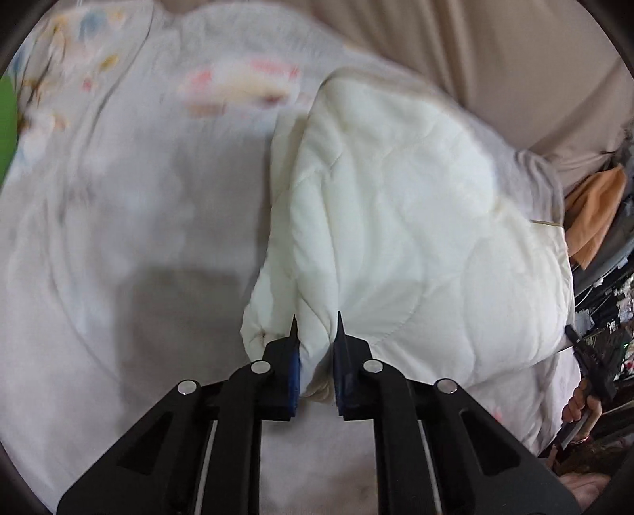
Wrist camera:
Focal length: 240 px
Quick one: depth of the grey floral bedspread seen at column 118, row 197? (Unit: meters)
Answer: 0.148 m.
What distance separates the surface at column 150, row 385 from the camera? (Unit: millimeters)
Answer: 108 mm.
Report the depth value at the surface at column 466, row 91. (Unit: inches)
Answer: 17.9 in.
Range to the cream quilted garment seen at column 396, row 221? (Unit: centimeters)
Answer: 17.2 cm.
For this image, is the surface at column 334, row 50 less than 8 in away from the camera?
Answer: No.
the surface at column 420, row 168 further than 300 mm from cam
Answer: No.
